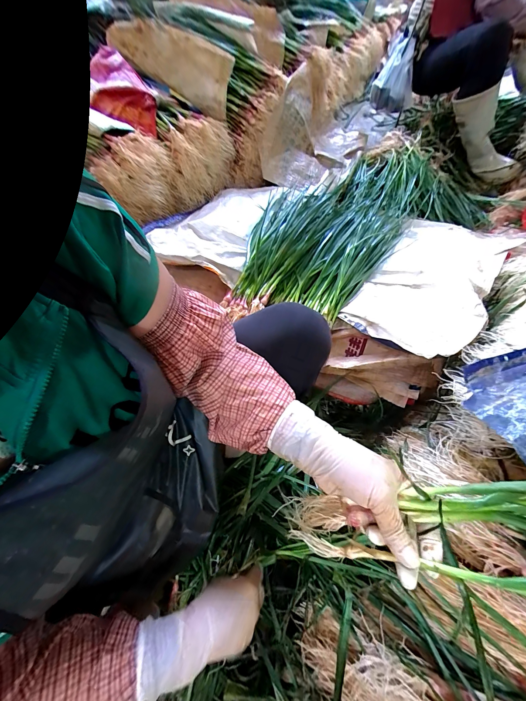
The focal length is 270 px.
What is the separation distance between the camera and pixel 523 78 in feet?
4.605

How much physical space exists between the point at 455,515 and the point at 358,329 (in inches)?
16.10

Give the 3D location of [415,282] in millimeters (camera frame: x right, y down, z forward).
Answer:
(368, -164, 652)

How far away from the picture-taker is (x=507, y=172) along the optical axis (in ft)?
3.416

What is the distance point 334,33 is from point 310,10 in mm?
398

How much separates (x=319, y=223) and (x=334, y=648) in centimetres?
91.7

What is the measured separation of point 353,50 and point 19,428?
6.357 ft

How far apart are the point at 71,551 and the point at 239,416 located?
18.8 centimetres

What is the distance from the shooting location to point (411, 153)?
3.146 ft

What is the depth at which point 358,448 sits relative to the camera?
283 millimetres

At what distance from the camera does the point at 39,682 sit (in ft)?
0.809

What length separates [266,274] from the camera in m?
0.756

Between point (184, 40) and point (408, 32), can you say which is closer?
point (184, 40)

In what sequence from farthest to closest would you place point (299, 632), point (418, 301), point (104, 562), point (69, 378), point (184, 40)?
point (184, 40)
point (418, 301)
point (299, 632)
point (104, 562)
point (69, 378)

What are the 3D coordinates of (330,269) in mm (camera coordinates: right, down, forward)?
(184, -221, 733)

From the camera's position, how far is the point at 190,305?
31.0cm

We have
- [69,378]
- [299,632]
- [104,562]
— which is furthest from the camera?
[299,632]

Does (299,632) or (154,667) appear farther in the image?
(299,632)

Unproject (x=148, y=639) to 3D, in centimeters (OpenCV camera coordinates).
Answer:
(-12.3, 31.1, 29.0)

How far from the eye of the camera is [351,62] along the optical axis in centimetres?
123.2

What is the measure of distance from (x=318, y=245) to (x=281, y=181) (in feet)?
1.209

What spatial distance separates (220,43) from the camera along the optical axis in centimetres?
94.3

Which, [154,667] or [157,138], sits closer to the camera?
[154,667]
